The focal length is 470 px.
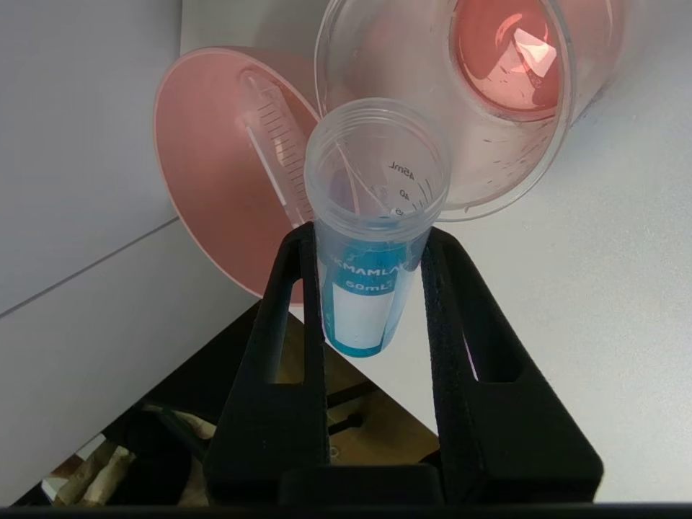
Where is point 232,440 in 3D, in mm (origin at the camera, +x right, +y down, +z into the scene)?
(-18, 28, 71)

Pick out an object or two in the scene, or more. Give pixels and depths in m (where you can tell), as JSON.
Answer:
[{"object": "container", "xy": [510, 65], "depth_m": 0.215}, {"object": "empty clear tube", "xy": [276, 151]}]

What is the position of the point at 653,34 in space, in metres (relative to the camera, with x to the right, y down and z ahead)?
(0.121, -0.089, 0.184)

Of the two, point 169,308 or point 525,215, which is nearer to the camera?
point 525,215

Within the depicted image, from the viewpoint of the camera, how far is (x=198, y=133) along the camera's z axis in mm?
292

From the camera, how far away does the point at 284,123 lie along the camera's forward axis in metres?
0.271

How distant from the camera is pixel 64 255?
1.182 ft

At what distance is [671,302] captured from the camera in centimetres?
23.2

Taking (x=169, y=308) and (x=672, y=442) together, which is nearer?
(x=672, y=442)

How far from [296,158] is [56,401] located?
404 millimetres

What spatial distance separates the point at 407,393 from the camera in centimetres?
39.1

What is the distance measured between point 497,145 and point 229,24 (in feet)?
0.620

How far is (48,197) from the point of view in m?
0.313

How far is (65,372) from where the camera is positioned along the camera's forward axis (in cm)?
46.1

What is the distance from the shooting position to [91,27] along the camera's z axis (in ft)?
0.868

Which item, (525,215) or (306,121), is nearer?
(525,215)

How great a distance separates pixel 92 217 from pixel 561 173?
0.334 m

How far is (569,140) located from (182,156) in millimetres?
223
